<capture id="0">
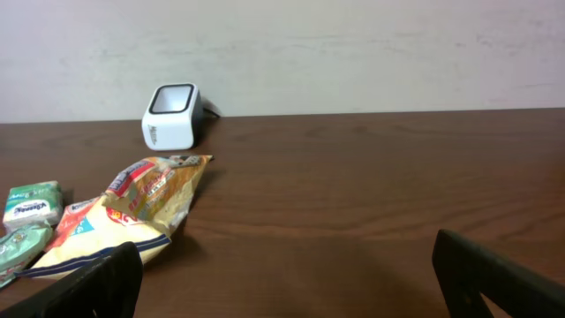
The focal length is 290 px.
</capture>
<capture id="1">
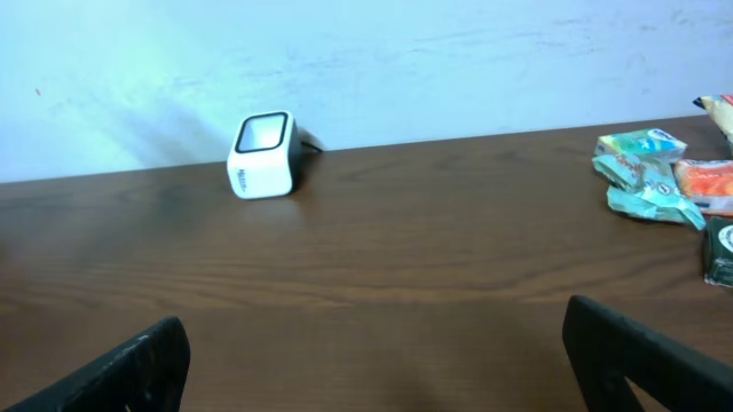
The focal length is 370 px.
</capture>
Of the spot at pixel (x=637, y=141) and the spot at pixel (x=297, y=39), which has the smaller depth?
The spot at pixel (x=637, y=141), by the look of it.

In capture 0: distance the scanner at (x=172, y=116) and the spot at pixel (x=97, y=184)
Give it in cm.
About 15.7 cm.

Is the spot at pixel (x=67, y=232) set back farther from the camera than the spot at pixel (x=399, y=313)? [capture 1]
Yes

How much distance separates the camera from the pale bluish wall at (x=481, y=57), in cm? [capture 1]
Estimated at 53.1 cm.

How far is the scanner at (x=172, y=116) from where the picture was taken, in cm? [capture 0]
I'd estimate 49.0 cm.

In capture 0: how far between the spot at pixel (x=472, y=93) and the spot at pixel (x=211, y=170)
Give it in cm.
Just about 53.1 cm.

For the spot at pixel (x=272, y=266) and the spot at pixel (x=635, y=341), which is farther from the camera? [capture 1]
It would be the spot at pixel (x=272, y=266).

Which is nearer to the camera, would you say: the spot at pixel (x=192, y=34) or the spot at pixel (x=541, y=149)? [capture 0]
Looks like the spot at pixel (x=541, y=149).

